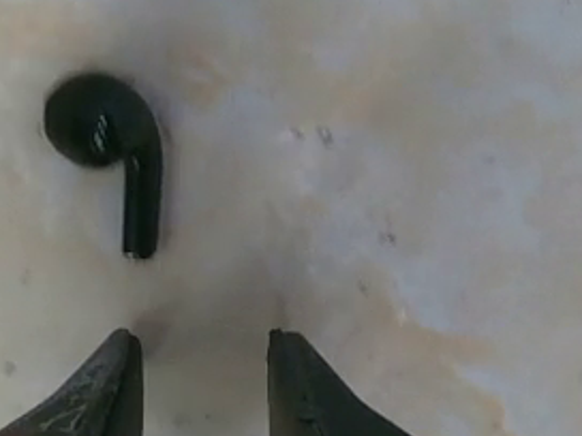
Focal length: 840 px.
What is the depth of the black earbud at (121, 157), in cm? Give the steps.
Actual size: about 2.7 cm
Edges: (69, 77), (159, 214)
Size in pixels = sqrt((159 - 69)^2 + (214 - 77)^2) = 164 px
Distance from the camera = focal length * actual size / size in pixels = 840 * 2.7 / 164 = 13.8 cm
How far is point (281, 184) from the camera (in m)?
0.14
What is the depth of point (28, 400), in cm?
15.3
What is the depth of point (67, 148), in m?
0.14
